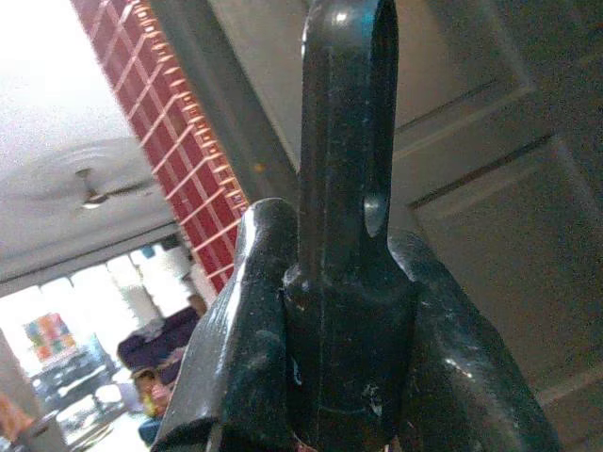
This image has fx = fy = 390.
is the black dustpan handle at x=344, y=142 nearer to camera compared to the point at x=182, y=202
yep
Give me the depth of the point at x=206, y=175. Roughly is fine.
51 centimetres
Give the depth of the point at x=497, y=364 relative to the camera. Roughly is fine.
6 centimetres
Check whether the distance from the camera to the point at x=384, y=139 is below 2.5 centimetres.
nope
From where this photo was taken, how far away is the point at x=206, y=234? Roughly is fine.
55 centimetres
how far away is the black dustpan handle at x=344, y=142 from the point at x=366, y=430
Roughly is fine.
5 centimetres
